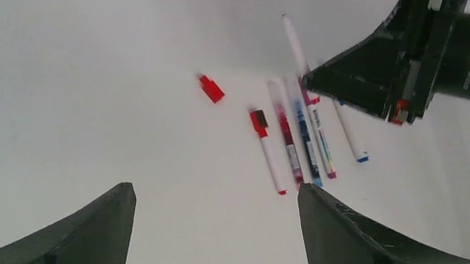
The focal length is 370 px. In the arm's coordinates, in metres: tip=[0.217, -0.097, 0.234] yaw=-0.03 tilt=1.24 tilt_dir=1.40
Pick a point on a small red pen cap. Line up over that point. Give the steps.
Small red pen cap: pixel (211, 89)
Spot straight below the gripper: (126, 239)
Offset right in the picture ≈ 0.082 m
Offset up in the picture ≈ 0.171 m
Picture right, in the arm's axes = (cos(yaw), sin(yaw)) = (cos(-0.03), sin(-0.03)) = (1.000, -0.030)
Picture up, in the arm's axes = (-sin(yaw), cos(yaw)) = (0.030, 1.000)
Move = offset right * picture right + offset up * picture up = 0.082 * (1.000, -0.030) + 0.171 * (0.030, 1.000) = (0.087, 0.169) m
Target = tip + move = (0.217, -0.097) + (0.087, 0.169) = (0.304, 0.072) m
Distance to move = sqrt(0.087^2 + 0.169^2) = 0.190 m
Lined up before moving (within 0.02 m)? 0.190 >= 0.02, so no
